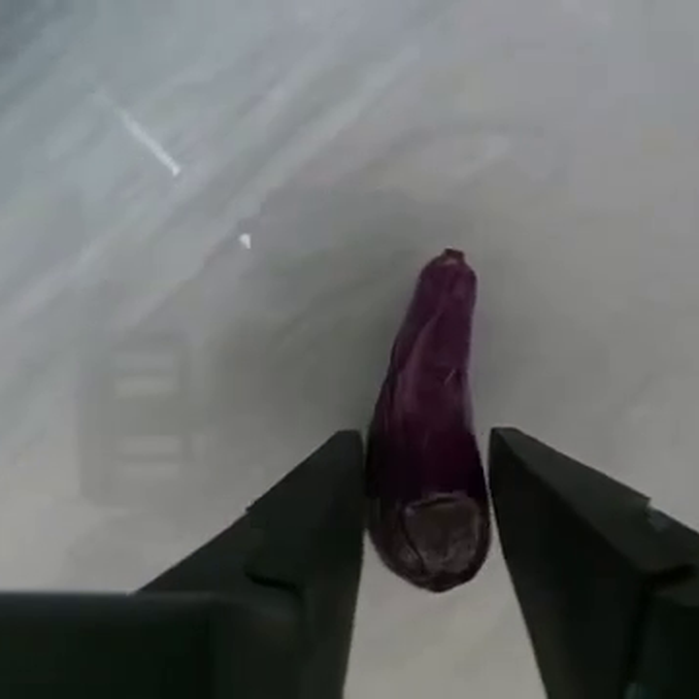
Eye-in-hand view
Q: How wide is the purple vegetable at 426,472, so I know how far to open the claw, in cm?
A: 1.6 centimetres.
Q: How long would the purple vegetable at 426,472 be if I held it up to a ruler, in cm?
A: 4.6 centimetres.
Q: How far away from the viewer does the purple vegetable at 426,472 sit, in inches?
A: 3.7 inches.
